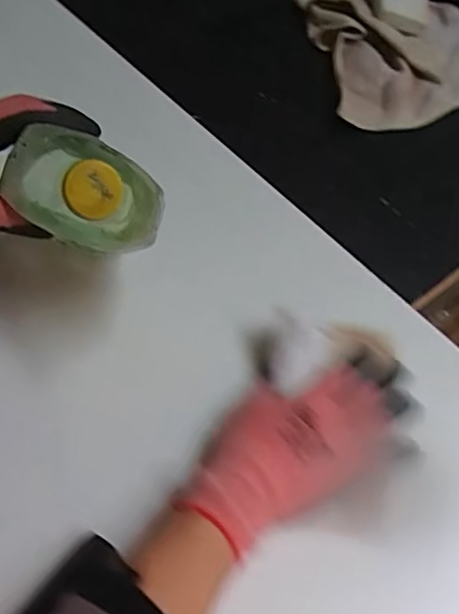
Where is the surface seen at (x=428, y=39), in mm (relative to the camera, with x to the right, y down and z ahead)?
(234, -314, 694)

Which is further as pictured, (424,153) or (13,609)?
(424,153)

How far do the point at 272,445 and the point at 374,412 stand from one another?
0.092m

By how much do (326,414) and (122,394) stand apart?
17.6 centimetres

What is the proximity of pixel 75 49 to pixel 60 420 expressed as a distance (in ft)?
1.421

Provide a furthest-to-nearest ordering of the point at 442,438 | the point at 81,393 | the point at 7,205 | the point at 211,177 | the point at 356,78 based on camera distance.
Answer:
the point at 356,78
the point at 211,177
the point at 81,393
the point at 442,438
the point at 7,205

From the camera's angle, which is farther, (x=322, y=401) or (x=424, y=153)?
(x=424, y=153)

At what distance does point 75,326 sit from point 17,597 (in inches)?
8.63

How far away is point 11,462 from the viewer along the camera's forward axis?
476 mm

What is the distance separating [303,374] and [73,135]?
227mm

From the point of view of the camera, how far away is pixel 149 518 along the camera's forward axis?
1.336ft

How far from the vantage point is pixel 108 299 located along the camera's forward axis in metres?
0.530

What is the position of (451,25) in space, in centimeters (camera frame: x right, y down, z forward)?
(26.0, -32.9, 69.1)

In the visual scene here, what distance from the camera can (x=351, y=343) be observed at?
460 millimetres

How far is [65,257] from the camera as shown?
0.535 metres

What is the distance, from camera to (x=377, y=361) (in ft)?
1.498

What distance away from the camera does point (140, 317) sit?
525 mm

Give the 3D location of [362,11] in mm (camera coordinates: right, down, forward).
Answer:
(151, -334, 671)

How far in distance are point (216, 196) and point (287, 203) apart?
78 mm

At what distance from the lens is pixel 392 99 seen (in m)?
0.642

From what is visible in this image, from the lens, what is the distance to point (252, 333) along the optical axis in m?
0.488

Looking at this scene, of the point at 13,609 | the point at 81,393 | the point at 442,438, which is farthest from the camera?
the point at 81,393

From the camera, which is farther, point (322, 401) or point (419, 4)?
point (419, 4)
